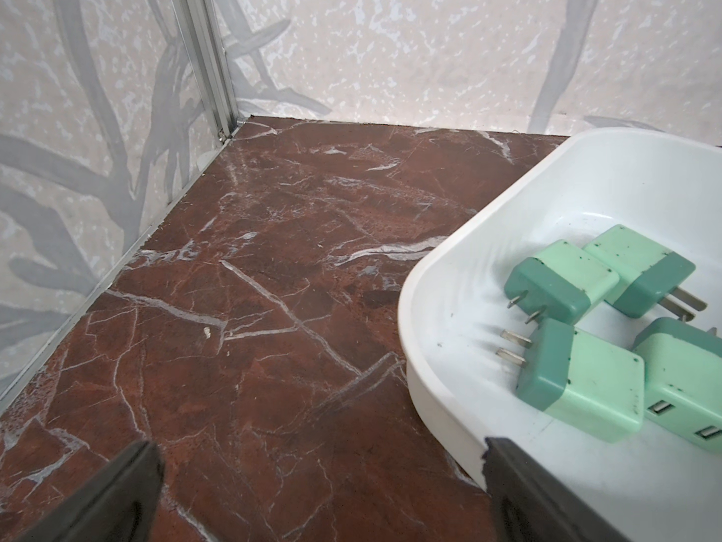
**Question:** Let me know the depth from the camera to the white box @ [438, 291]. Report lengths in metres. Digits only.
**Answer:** 0.196

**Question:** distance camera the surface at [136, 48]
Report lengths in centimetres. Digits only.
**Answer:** 30.6

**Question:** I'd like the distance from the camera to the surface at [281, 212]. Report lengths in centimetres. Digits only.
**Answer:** 29.5

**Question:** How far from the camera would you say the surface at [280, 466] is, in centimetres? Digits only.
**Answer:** 16.8

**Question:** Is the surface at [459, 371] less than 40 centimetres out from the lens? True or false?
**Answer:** true

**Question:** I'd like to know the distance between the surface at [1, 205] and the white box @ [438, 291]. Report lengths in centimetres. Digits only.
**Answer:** 31.3

